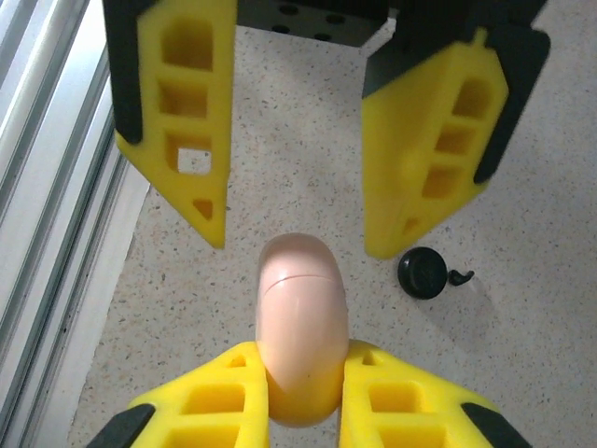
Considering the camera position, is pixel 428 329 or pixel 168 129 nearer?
pixel 168 129

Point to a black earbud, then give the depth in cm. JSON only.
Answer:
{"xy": [459, 274], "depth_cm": 35.8}

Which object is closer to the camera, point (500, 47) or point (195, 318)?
point (500, 47)

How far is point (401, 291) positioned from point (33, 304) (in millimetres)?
296

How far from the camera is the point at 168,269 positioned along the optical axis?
281 millimetres

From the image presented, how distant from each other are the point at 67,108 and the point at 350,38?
0.777 ft

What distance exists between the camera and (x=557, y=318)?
407mm

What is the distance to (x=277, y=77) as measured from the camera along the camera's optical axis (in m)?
0.326

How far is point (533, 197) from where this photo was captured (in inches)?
16.26

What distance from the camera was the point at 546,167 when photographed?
1.393ft

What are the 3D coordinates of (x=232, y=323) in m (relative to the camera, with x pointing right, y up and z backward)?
(-0.054, -0.076, -0.292)

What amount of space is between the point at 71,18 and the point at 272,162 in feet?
0.616

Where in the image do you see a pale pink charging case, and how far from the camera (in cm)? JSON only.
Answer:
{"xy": [297, 308], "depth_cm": 7.7}

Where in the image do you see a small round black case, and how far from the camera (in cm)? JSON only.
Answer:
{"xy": [424, 273], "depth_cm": 33.5}

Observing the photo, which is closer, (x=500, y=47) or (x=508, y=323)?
(x=500, y=47)

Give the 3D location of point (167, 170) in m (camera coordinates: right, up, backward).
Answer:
(-0.031, 0.014, -0.086)

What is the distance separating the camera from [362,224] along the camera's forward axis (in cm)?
33.9

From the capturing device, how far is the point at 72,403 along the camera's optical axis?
252mm

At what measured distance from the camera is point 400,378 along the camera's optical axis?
7.1 cm

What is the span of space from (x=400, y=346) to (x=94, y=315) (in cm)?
25.9
